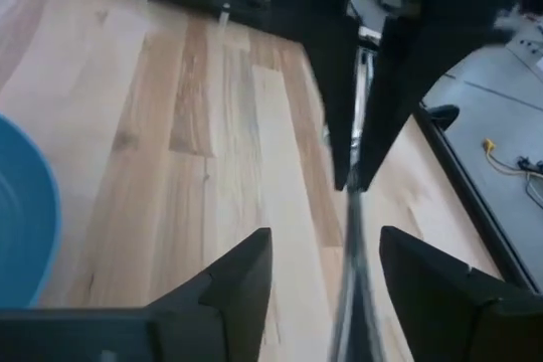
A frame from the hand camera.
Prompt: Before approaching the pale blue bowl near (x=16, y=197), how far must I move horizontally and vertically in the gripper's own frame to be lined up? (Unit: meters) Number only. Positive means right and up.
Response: -0.183, -0.023

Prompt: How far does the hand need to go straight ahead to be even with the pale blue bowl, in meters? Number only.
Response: 0.087

